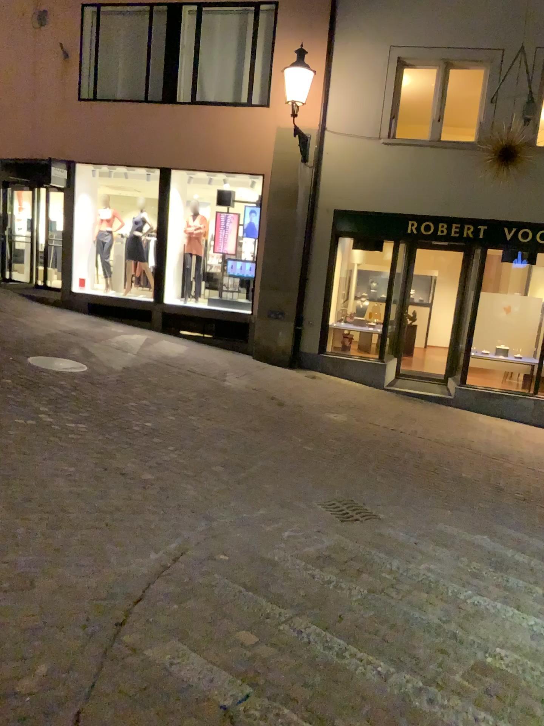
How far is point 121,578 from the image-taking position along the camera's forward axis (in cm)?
292

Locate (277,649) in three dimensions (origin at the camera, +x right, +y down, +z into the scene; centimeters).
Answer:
(3, 121, 249)

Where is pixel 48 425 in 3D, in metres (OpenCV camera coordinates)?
(-1.84, 0.58, 4.97)

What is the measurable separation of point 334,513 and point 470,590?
127cm

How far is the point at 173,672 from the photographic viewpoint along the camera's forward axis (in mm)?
2201

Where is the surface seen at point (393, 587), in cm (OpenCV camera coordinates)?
(69, 131, 341)

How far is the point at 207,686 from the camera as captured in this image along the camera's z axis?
6.99ft

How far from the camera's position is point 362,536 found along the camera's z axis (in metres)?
4.23

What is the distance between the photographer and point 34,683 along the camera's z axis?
206 centimetres

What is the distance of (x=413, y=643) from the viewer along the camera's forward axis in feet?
9.07

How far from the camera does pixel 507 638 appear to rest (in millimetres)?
3006

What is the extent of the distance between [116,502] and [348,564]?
1.52 metres

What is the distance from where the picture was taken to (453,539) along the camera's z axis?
14.9 feet

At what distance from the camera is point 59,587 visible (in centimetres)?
272

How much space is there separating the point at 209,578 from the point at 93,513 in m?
0.95
